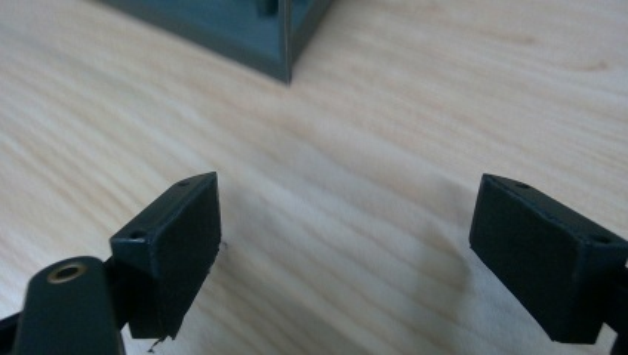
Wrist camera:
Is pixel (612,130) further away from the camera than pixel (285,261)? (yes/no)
Yes.
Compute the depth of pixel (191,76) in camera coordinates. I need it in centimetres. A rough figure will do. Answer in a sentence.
The camera is separated from pixel (191,76) by 14 cm.
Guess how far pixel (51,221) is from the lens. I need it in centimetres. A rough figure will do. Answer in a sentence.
From the lens, pixel (51,221) is about 11 cm away.
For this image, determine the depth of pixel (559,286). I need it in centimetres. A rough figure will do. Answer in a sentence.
The estimated depth of pixel (559,286) from the camera is 7 cm.
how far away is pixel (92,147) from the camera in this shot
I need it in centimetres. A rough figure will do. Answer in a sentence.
The camera is separated from pixel (92,147) by 12 cm.
